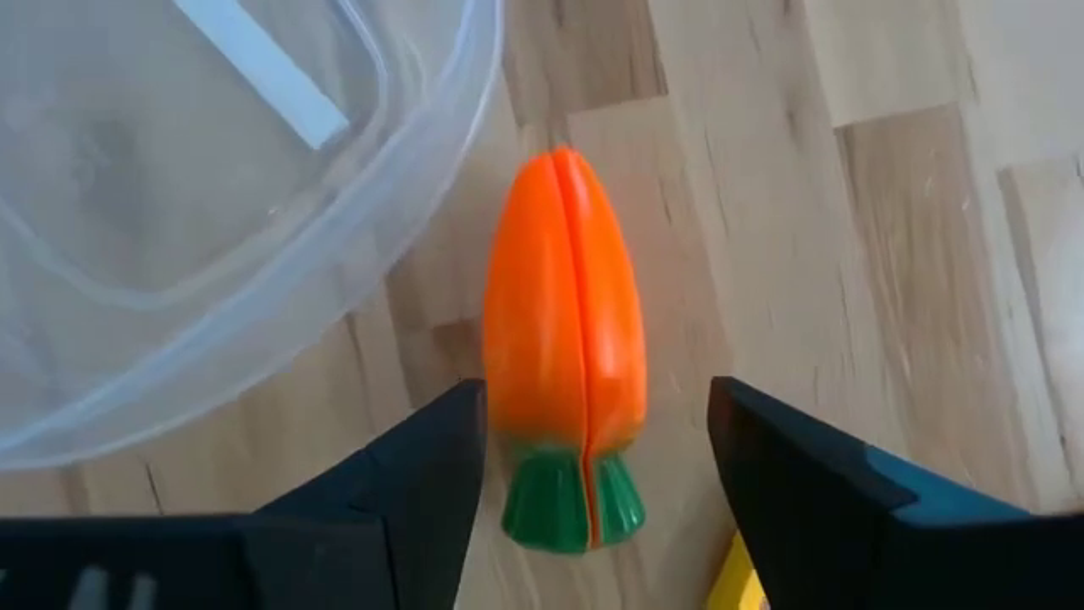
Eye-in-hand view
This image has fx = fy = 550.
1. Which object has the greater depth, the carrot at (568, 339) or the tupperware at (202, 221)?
the tupperware
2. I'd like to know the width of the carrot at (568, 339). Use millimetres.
36 mm
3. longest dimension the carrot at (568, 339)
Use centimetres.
8.9 cm
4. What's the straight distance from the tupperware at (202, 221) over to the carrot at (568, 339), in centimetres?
10.7 cm
